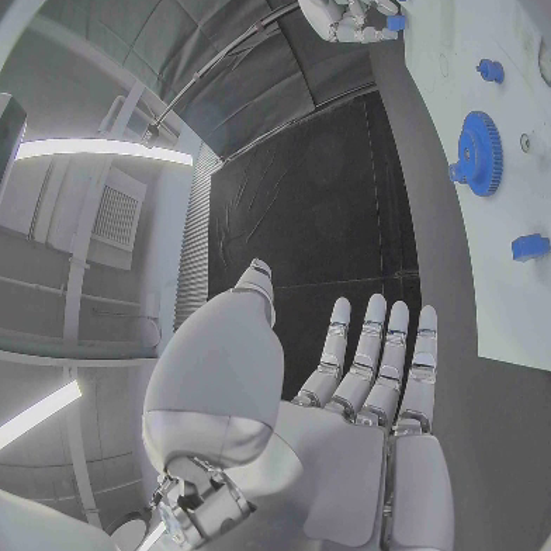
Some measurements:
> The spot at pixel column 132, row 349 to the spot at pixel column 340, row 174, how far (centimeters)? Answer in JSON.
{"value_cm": 239.5}
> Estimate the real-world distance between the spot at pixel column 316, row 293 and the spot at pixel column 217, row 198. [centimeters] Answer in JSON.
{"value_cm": 104.7}
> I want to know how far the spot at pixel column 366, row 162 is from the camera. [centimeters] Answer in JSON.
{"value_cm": 77.3}
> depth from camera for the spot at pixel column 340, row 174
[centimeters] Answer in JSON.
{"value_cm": 85.3}
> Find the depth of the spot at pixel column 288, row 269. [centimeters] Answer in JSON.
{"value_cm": 98.9}
